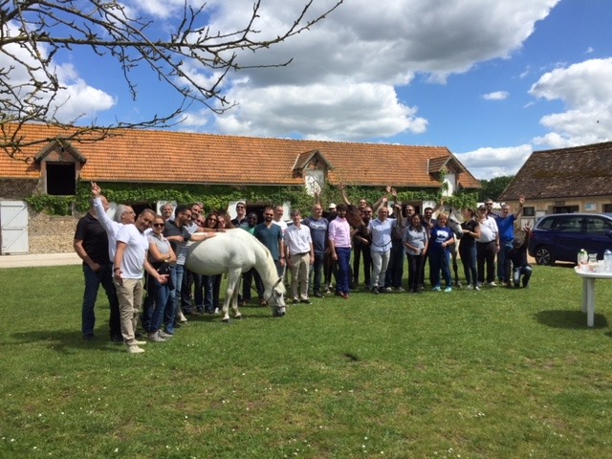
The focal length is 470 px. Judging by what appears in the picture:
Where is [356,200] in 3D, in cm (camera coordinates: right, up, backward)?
(258, 150, -2416)

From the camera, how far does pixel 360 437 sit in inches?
141

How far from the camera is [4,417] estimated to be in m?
3.96

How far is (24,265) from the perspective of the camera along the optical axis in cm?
1584

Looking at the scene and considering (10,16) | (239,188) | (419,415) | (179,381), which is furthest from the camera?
(239,188)

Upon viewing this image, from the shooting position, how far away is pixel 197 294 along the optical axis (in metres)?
8.14

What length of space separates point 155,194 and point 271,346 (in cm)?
1707

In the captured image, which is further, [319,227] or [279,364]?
[319,227]

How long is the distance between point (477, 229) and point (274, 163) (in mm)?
16032

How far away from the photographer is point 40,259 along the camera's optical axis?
58.0 ft

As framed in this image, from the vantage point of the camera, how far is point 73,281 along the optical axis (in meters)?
12.0

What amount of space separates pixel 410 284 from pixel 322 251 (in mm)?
2112

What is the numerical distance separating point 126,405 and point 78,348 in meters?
2.17

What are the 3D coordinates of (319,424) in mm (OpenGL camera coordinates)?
(112, -1572, -3803)

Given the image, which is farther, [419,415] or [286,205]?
[286,205]

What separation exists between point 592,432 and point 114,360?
15.6 ft

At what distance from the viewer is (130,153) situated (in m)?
22.2

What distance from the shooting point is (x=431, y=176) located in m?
27.6

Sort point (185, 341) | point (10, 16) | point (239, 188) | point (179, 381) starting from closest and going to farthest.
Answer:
point (10, 16) < point (179, 381) < point (185, 341) < point (239, 188)

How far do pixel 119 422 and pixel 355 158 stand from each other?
24.2 meters

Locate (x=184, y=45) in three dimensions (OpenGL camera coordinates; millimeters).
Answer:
(-705, 1064, -2721)

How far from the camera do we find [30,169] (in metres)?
20.0

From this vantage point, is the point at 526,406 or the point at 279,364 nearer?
the point at 526,406
